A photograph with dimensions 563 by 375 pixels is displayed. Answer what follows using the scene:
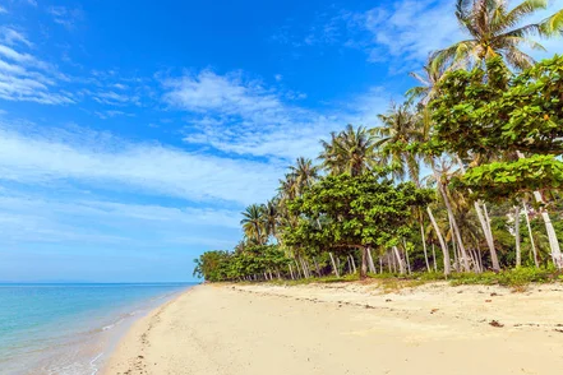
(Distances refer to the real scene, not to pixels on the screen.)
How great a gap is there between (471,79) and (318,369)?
14765 millimetres

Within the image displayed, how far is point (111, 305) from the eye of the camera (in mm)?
36530

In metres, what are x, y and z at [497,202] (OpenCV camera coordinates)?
(9.23, 0.72, 16.19)

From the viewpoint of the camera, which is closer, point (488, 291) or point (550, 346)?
point (550, 346)

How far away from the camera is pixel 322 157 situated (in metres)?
46.7

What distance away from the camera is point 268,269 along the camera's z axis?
253 feet

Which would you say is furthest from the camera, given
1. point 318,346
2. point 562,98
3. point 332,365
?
point 562,98

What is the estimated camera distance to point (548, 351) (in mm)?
5994

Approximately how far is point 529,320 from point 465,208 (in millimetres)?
33765

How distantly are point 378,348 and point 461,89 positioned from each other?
43.5ft

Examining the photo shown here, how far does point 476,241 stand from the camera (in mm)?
47174

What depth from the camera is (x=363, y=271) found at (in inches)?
1161

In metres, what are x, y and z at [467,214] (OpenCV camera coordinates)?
(26.02, 4.14, 52.34)

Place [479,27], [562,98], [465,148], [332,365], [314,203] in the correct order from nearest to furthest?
[332,365] → [562,98] → [465,148] → [479,27] → [314,203]

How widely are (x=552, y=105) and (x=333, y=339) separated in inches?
502

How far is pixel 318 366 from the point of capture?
6198mm

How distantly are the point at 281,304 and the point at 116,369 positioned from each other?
1188cm

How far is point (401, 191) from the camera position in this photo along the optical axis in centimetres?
3006

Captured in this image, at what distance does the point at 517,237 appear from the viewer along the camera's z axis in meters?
33.8

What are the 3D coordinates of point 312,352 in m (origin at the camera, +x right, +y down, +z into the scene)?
(0.62, 3.49, 7.22)

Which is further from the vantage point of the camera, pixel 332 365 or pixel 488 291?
pixel 488 291

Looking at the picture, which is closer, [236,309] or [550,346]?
[550,346]

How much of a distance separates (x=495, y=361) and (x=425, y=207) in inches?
1097
